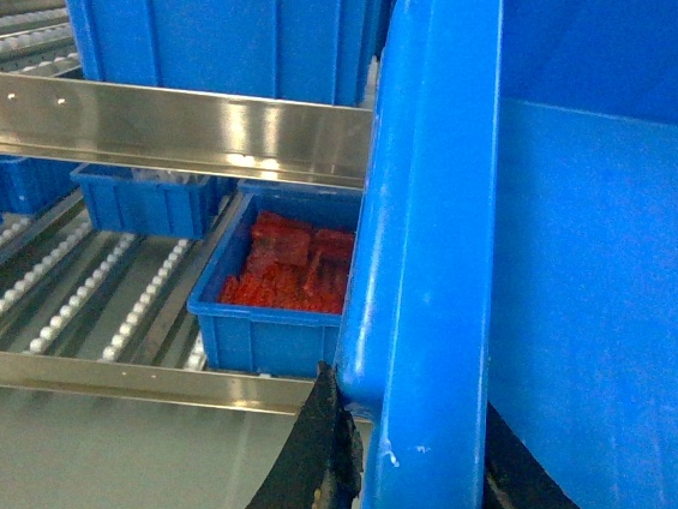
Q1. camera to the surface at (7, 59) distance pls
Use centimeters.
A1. 87.9 cm.

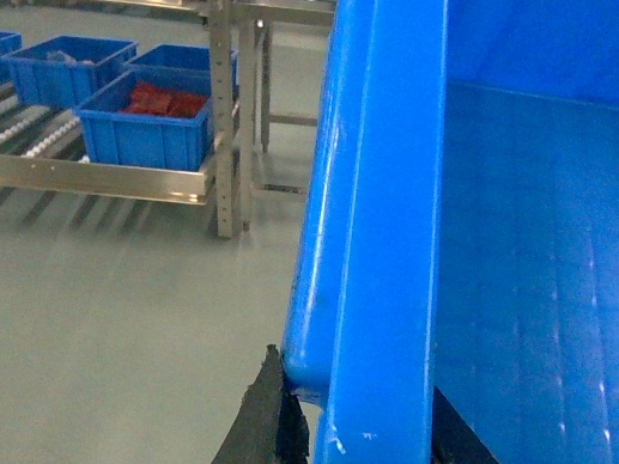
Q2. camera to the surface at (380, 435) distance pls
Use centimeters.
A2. 6.5 cm.

